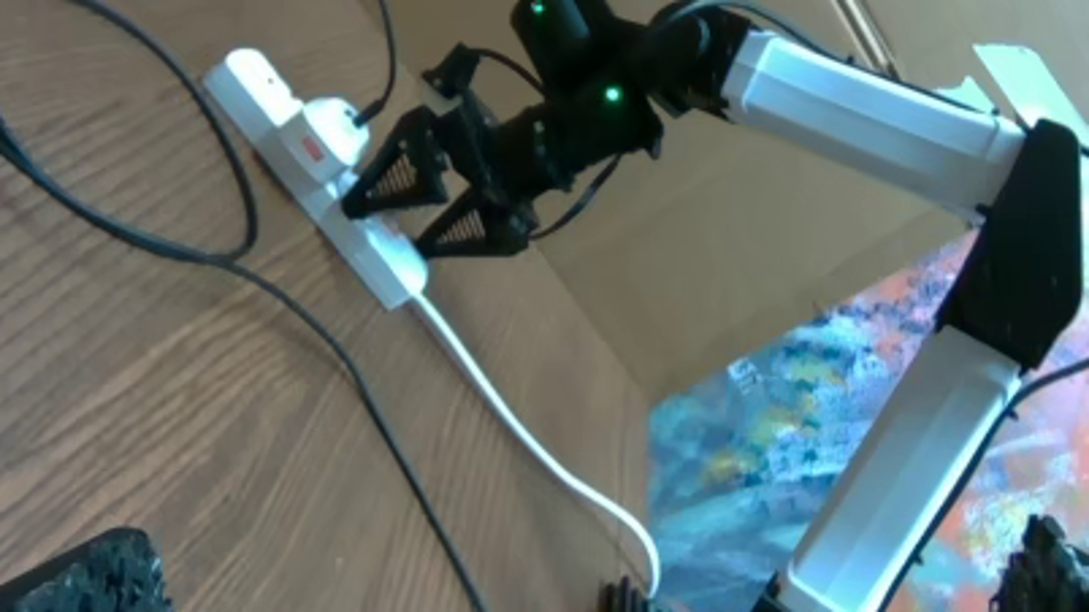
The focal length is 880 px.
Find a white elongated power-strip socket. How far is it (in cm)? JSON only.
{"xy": [304, 134], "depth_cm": 57.6}
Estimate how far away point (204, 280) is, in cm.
47.5
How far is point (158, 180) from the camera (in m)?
0.488
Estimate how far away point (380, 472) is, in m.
0.520
